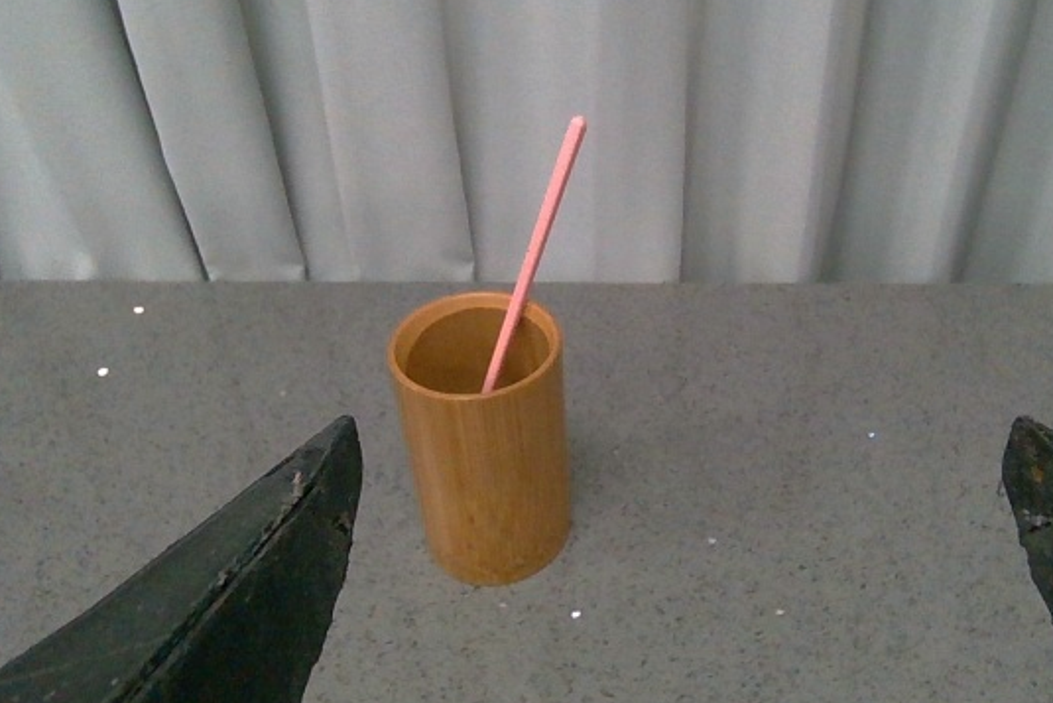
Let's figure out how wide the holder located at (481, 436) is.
7.5 cm
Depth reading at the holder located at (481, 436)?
34.6 cm
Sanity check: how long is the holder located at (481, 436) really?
14.8 cm
